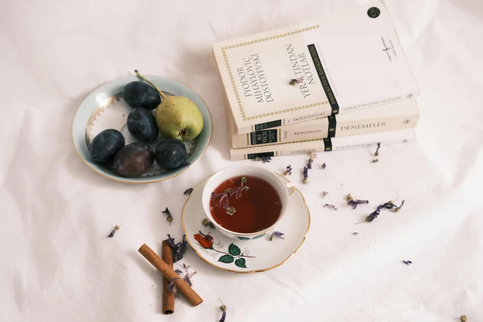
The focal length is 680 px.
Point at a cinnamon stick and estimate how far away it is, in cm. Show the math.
Position in the image: (165, 282)
Opposite edges: (165, 240), (168, 313)
Apparent span = √((168 - 165)² + (313 - 240)²) = 73 px
Physical span ≈ 7.7 cm
Depth = focal length · physical span / apparent span = 680 · 7.7 / 73 = 71.7 cm
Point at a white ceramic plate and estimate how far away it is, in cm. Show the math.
Position in the image: (116, 118)
Opposite edges: (72, 122), (210, 132)
Apparent span = √((210 - 72)² + (132 - 122)²) = 138 px
Physical span ≈ 17.2 cm
Depth = focal length · physical span / apparent span = 680 · 17.2 / 138 = 84.8 cm
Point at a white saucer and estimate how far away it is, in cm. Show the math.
Position in the image: (247, 248)
Opposite edges: (186, 237), (305, 237)
Apparent span = 305 - 186 = 119 px
Physical span ≈ 12.9 cm
Depth = focal length · physical span / apparent span = 680 · 12.9 / 119 = 73.7 cm
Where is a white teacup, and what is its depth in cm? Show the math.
Position in the image: (247, 173)
Opposite edges: (202, 198), (293, 190)
Apparent span = √((293 - 202)² + (198 - 190)²) = 91 px
Physical span ≈ 10.0 cm
Depth = focal length · physical span / apparent span = 680 · 10.0 / 91 = 74.7 cm
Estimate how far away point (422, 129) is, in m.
0.859
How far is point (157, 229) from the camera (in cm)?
77.5
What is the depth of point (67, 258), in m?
0.756
